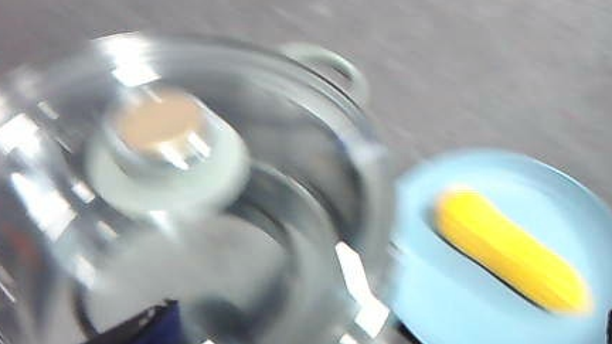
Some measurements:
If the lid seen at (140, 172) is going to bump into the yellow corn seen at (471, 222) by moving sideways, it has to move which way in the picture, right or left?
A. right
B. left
A
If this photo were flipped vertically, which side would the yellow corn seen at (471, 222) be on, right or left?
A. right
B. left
A
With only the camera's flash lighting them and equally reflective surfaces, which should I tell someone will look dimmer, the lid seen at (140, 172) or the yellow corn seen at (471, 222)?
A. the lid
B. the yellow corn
B
